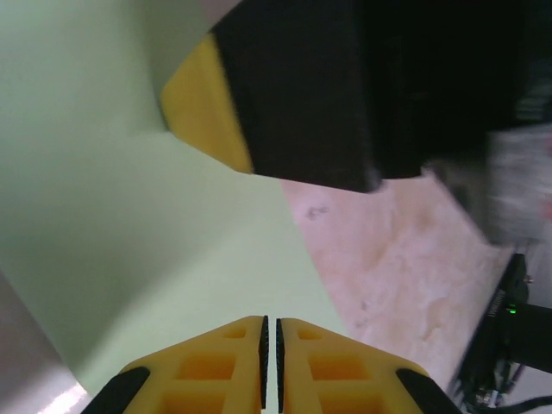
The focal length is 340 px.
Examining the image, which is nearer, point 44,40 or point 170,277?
point 44,40

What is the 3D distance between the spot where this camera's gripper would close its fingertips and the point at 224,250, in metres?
0.05

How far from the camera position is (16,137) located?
8.7 centimetres

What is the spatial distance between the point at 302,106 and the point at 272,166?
1.8 centimetres

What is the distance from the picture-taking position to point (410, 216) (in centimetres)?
23.0

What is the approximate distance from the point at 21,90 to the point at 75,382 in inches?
3.26

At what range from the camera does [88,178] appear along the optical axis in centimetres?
9.9

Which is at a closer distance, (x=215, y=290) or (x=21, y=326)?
(x=21, y=326)

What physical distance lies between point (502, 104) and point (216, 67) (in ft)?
0.19

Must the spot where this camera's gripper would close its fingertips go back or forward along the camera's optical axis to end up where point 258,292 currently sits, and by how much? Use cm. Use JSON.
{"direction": "forward", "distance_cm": 5.0}

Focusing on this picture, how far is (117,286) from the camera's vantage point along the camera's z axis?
0.346ft

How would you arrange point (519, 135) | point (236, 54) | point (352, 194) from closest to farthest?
point (519, 135) < point (236, 54) < point (352, 194)

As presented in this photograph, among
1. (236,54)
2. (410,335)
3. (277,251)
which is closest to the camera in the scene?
(236,54)

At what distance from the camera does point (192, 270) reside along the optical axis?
12.2cm

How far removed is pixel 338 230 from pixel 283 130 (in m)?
0.11

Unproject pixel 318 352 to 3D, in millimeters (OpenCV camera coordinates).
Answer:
(10, 30, 70)

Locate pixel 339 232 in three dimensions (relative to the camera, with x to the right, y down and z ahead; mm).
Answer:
(36, 12, 178)

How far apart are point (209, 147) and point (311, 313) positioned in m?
0.10

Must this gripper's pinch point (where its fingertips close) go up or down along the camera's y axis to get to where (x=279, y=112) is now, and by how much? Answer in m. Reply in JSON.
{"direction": "up", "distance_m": 0.057}

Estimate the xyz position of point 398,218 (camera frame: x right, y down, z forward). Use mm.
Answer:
(82, 6, 218)

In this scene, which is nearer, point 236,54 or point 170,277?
point 236,54

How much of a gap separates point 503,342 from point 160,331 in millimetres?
365

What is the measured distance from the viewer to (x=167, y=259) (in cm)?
11.6

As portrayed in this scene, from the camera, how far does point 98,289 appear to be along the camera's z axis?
0.10 metres

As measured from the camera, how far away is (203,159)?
12.4 cm

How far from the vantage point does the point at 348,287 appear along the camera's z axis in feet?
0.61

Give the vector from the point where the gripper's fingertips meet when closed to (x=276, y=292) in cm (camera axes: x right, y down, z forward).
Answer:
(0.2, 0.2, 5.7)
